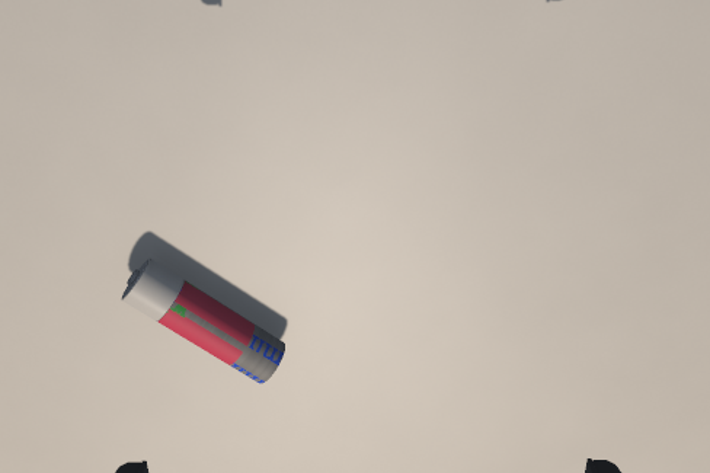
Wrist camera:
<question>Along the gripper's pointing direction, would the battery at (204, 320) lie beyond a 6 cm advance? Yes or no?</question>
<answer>yes</answer>
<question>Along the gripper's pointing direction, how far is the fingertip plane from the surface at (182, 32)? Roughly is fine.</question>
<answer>9 cm</answer>
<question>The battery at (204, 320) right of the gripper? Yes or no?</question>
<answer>no</answer>
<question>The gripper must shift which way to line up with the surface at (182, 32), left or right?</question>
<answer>left</answer>
